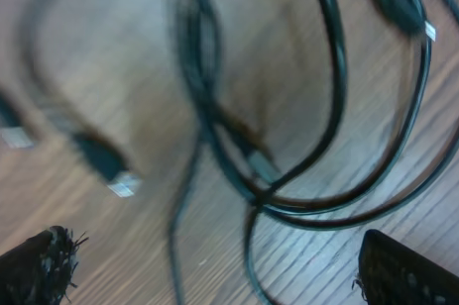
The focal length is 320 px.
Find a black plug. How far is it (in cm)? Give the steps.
Location: (103, 158)
Edges: (80, 133), (133, 191)
Size in pixels = √((133 - 80)² + (191 - 133)²) = 79 px
True size ≈ 4.9 cm
Depth = focal length × true size / size in pixels = 320 × 4.9 / 79 = 19.8 cm
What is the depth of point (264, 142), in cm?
19.9
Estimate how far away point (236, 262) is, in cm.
21.9
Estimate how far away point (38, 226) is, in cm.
21.1
